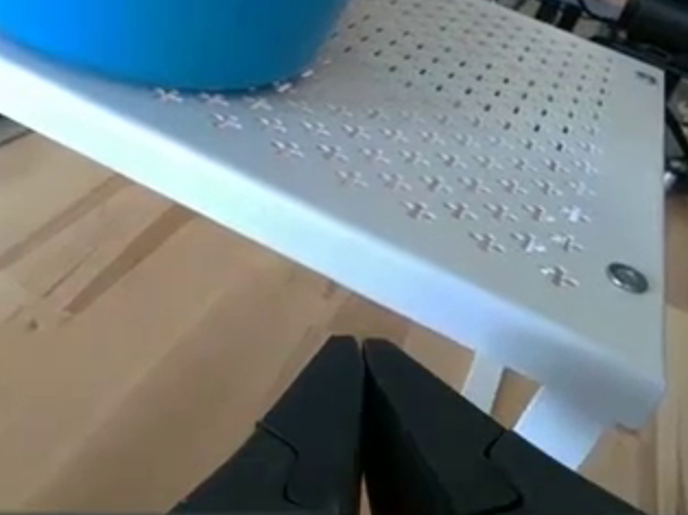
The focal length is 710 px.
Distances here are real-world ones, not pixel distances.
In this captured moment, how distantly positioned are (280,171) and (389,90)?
0.071 metres

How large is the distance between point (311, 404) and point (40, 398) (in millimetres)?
231

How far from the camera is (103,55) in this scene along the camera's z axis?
0.158 metres

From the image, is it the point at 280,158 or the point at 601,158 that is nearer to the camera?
the point at 280,158

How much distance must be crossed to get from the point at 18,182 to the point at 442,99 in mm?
265

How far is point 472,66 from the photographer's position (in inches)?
10.02

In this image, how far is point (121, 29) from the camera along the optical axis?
0.503 ft

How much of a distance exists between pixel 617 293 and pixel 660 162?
0.091 meters

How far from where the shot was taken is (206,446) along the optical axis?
28.0 centimetres

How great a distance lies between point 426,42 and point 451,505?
22.4cm

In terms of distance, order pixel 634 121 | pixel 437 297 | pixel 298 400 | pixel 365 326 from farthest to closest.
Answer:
1. pixel 365 326
2. pixel 634 121
3. pixel 437 297
4. pixel 298 400

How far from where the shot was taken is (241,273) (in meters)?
0.372

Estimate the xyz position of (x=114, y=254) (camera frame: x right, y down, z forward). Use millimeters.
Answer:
(-118, -2, 356)

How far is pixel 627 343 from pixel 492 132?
0.088m

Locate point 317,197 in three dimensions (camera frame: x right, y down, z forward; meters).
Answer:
(-0.006, -0.013, 0.150)

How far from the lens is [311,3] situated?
0.166 meters

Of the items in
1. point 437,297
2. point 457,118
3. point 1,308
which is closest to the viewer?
point 437,297

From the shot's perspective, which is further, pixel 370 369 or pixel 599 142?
pixel 599 142

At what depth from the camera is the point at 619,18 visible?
0.619 metres

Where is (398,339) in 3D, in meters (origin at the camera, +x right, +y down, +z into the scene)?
(0.028, 0.042, 0.369)

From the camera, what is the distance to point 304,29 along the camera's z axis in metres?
0.172

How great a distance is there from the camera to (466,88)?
0.771 feet
